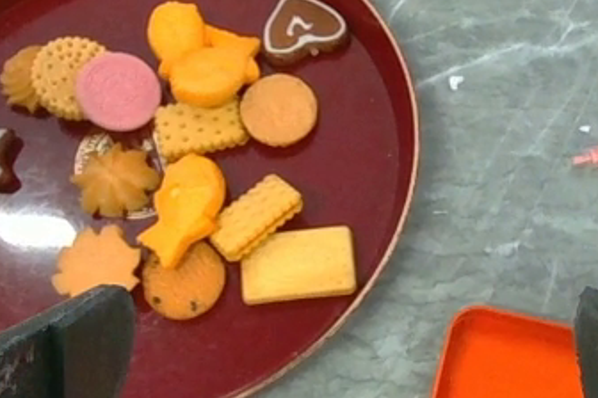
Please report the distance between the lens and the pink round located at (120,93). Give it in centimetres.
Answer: 41.8 centimetres
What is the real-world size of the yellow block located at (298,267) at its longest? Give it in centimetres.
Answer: 5.4 centimetres
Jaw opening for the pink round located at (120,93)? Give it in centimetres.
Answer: 4.5 centimetres
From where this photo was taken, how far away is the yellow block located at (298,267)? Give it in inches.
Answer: 14.9 inches
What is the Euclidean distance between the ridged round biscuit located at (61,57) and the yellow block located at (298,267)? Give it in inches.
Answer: 7.0 inches
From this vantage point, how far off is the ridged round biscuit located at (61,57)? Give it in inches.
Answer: 16.5 inches
